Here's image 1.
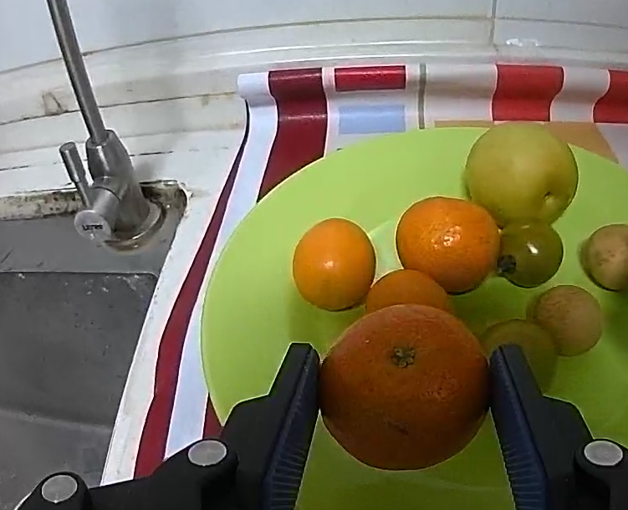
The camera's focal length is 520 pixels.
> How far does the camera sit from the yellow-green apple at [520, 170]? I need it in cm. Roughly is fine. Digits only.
20
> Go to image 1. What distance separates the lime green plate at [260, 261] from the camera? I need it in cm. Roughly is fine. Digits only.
21
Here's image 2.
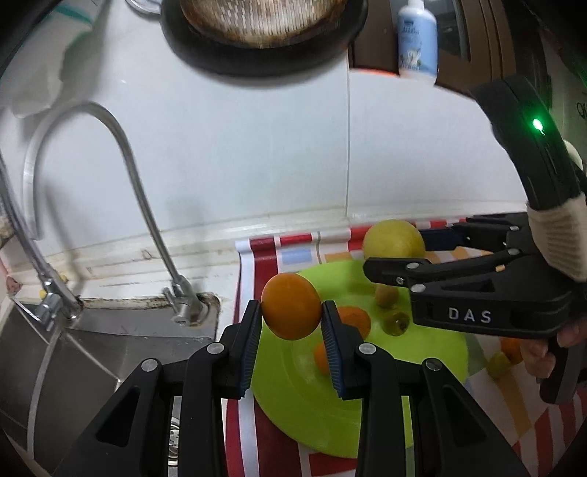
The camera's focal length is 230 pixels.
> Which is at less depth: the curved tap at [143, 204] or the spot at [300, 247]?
curved tap at [143, 204]
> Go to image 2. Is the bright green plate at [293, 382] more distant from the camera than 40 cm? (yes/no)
No.
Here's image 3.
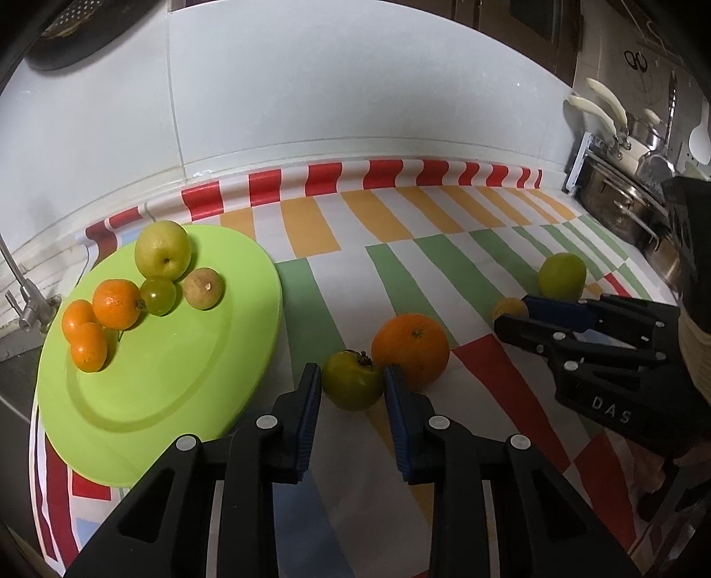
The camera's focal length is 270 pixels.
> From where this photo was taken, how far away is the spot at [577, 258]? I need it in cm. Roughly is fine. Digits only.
17
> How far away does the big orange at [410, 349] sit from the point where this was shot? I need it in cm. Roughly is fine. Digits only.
13
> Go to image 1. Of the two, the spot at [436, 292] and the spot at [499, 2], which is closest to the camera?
spot at [436, 292]
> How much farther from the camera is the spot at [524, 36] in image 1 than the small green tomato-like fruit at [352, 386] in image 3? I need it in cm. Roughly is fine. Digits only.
17
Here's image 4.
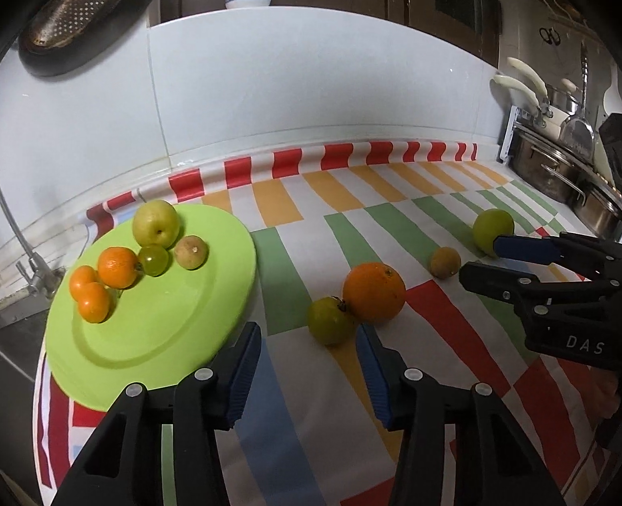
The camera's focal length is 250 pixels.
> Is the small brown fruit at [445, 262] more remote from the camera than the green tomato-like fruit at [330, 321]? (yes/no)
Yes.
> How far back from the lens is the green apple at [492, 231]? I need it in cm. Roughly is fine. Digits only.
19
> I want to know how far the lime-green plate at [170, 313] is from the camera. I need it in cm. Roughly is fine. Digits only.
16
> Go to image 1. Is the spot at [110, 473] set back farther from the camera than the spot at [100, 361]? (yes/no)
No.
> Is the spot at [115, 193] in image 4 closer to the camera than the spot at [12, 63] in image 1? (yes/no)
Yes.
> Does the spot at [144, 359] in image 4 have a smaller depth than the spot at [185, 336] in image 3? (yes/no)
Yes.
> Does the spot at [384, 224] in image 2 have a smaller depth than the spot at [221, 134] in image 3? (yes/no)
Yes.
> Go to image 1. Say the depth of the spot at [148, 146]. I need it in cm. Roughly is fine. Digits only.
33
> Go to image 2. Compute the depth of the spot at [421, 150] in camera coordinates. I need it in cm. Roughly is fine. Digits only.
26
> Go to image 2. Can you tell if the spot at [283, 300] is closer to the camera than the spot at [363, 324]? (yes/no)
Yes.
